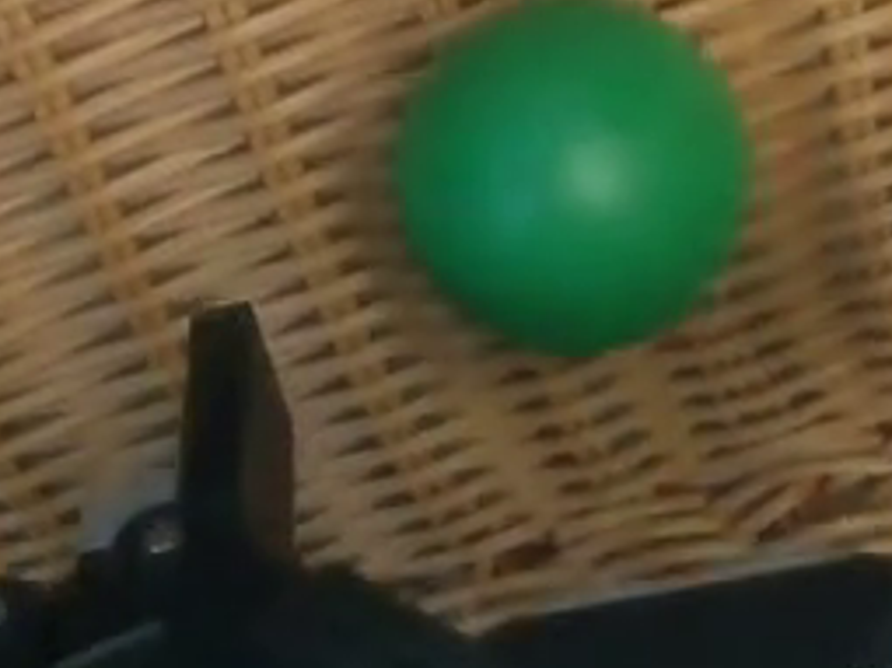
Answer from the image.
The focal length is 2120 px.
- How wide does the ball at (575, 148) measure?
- Something like 44 millimeters.
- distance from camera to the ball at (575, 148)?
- Estimated at 251 millimeters.
